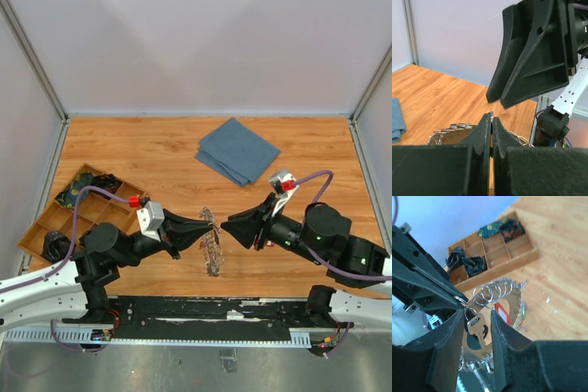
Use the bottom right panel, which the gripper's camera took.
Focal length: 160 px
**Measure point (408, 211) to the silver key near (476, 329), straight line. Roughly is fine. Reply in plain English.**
Straight line: 642 mm.

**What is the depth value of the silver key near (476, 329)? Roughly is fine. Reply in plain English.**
The camera is 185 mm from the silver key near (476, 329).

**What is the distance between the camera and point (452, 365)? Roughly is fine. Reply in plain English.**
It's about 94 mm away.

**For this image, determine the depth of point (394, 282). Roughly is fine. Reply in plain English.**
186 mm.

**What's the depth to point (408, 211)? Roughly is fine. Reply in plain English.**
That's 610 mm.

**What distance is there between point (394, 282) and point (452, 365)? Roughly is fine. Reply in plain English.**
141 mm

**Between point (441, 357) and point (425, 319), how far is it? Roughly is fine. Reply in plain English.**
Just about 625 mm.

